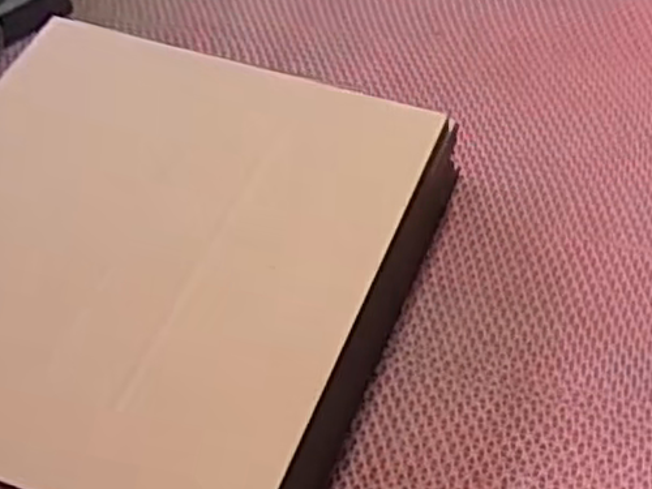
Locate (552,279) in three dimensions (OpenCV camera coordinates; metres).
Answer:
(0.128, 0.020, 0.496)

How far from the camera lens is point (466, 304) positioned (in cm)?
49.1

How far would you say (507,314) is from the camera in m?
0.486

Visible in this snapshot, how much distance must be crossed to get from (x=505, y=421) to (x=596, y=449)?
0.047 meters

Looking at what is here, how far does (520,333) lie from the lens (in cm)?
47.9

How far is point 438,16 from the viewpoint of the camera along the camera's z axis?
619mm

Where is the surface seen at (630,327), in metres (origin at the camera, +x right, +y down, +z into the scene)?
(0.165, 0.046, 0.472)

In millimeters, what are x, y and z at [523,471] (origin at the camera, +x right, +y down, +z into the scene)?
(98, 112, 437)

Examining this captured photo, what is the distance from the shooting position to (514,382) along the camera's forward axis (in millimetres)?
464

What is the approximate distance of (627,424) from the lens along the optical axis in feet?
1.448

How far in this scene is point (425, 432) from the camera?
455mm

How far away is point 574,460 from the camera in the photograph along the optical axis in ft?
1.428

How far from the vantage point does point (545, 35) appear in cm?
59.9
